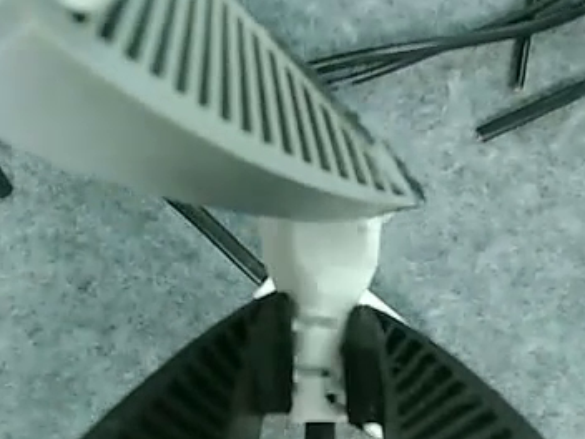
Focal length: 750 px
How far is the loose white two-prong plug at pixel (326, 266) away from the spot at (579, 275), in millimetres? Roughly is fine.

about 137 millimeters

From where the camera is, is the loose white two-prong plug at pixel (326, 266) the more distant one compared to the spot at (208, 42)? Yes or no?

yes

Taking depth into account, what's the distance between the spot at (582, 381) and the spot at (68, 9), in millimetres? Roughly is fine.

about 199 millimeters

